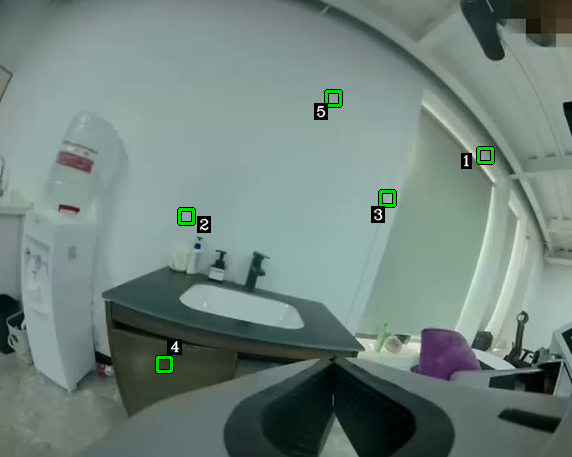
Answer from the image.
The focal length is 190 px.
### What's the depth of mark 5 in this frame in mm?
1041 millimetres

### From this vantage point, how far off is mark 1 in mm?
1372 millimetres

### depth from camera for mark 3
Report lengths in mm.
1075 millimetres

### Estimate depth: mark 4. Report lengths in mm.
430 millimetres

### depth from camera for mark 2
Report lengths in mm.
910 millimetres

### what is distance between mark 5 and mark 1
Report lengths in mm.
1906 millimetres

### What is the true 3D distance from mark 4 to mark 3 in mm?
1316 millimetres

